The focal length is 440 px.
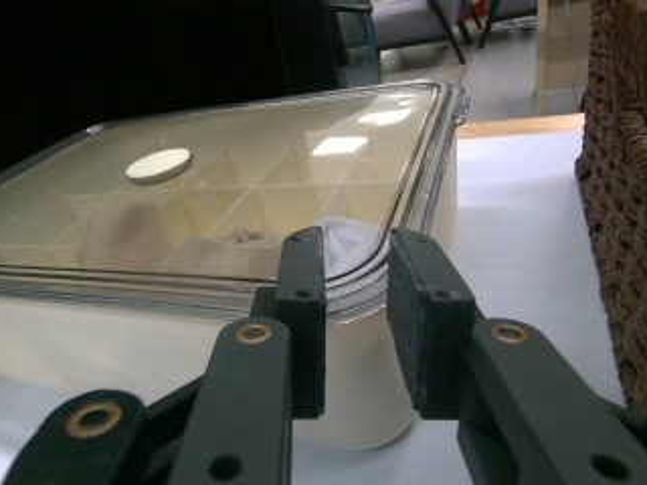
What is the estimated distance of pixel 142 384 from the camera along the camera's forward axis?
18.3 cm

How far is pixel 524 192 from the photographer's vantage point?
287 millimetres

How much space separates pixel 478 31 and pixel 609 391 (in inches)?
149.62

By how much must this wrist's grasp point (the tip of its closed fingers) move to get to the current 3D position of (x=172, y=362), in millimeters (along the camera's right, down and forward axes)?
(-63, 36, 48)

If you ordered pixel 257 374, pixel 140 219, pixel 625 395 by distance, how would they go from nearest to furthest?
pixel 257 374
pixel 625 395
pixel 140 219

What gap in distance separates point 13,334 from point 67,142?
0.195 meters

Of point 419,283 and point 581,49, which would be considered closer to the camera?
point 419,283

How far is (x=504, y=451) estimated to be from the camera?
0.224 ft

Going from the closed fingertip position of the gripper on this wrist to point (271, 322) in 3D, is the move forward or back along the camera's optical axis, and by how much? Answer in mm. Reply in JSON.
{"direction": "back", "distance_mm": 38}

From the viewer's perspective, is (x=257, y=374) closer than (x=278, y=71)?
Yes

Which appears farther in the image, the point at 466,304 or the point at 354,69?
the point at 354,69

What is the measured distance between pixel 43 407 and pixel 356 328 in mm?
194

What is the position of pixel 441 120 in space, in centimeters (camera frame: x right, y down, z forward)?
(5.7, -5.9, 21.2)

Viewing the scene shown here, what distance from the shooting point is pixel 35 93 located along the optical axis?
1.014 m

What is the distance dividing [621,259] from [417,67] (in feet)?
10.454

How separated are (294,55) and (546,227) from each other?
117.5cm

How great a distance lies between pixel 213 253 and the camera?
6.51 inches

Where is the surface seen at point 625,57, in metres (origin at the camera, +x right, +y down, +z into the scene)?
(0.111, -0.068, 0.161)

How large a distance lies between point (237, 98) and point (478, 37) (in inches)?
104.50

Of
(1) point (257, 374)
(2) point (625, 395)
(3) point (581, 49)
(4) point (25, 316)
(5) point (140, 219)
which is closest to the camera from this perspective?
(1) point (257, 374)

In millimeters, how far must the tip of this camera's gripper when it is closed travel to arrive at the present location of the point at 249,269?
60

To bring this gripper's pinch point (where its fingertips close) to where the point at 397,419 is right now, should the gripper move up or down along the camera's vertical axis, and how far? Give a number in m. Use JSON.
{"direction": "down", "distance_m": 0.054}

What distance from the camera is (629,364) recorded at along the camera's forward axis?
156 millimetres

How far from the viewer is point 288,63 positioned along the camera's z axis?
128.0 centimetres

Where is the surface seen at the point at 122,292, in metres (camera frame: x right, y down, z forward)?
(-0.070, 0.017, 0.152)

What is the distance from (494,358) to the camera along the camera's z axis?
0.066 meters

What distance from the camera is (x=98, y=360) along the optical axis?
0.183 metres
